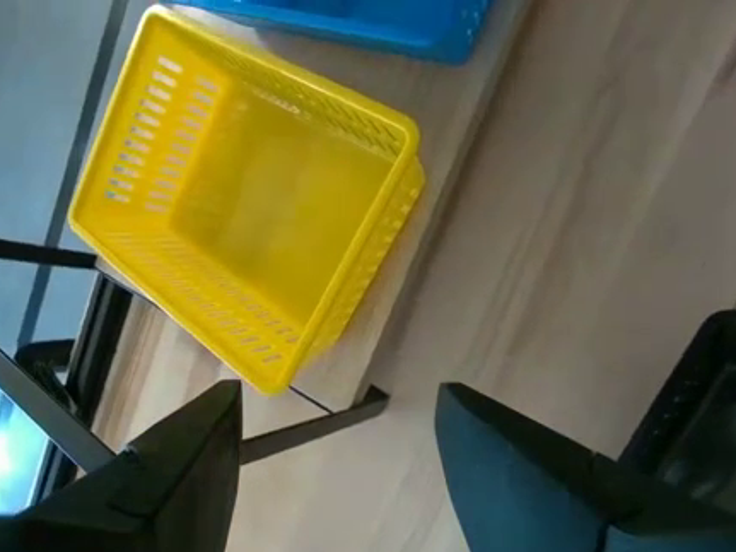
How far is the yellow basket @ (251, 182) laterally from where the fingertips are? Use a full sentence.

The arm's lateral step to align the jaws with the yellow basket @ (251, 182) is 0.036m to the left.

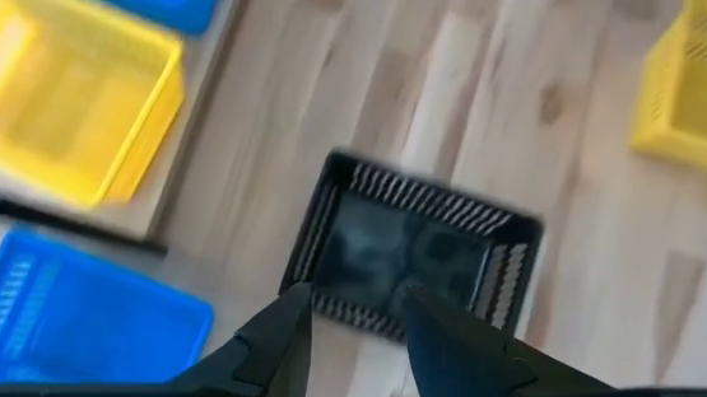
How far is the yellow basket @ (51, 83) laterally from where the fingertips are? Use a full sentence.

The arm's lateral step to align the jaws with the yellow basket @ (51, 83) is 0.217m to the left.

